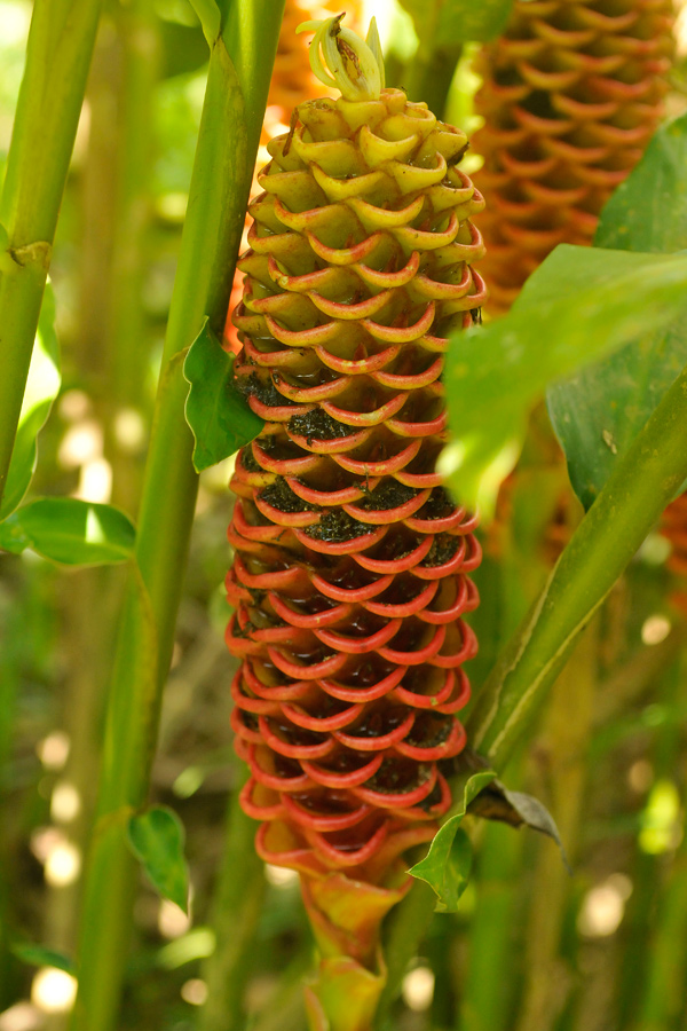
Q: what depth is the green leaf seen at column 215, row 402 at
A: 42.3 cm
